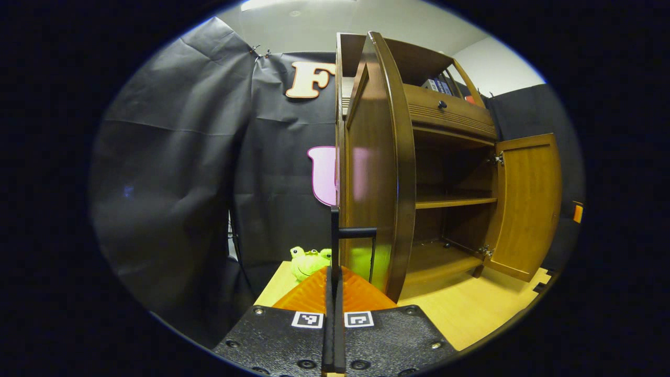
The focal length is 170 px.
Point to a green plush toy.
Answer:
(309, 260)

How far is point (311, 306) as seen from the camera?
67 mm

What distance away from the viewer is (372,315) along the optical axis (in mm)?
52
